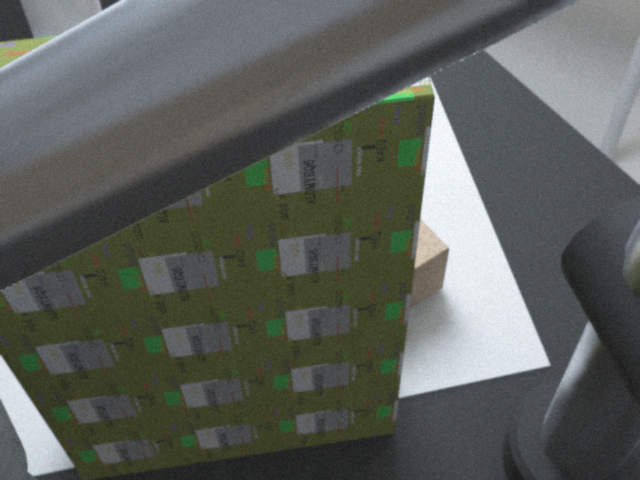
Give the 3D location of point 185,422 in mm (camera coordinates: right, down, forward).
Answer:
(-74, 100, 483)

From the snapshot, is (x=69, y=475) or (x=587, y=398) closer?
(x=587, y=398)

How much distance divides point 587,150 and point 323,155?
1.338 ft

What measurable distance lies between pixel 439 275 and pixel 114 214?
399 mm

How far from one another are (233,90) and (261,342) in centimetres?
25.1

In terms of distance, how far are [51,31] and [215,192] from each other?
405 mm

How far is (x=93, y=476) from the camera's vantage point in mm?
524

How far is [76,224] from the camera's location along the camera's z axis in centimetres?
20.4

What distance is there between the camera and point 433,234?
0.568 metres

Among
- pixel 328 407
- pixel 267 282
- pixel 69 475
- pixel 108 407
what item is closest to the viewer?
pixel 267 282

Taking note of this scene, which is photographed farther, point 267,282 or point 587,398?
point 587,398

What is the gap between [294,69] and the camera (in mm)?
185

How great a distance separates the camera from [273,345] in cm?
42.9

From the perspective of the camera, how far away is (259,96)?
188 mm

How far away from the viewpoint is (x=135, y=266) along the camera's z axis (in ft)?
1.175

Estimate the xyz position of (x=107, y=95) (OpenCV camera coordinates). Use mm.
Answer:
(-46, -31, 190)

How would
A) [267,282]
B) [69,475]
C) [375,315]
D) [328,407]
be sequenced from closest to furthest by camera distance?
1. [267,282]
2. [375,315]
3. [328,407]
4. [69,475]

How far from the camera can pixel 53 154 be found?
19.4 centimetres

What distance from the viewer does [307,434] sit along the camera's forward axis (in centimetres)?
52.2

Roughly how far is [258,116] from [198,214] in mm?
150

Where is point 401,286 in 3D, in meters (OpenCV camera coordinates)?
(0.037, 0.021, 0.402)

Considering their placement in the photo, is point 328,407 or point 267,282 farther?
point 328,407

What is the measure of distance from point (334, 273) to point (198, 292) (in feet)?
0.196
